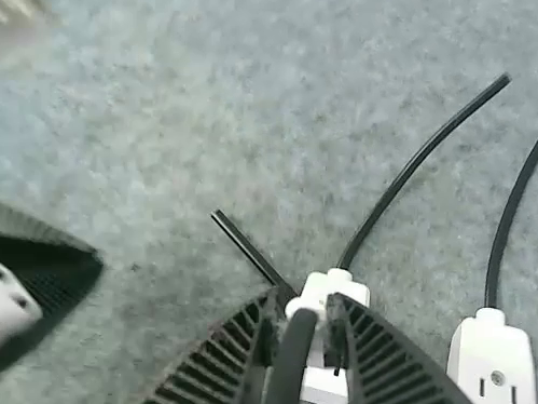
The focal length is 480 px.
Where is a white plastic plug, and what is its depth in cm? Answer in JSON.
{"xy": [323, 390], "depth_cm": 18.5}
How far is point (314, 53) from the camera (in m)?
0.294
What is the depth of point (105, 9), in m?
0.308
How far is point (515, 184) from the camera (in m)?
0.253
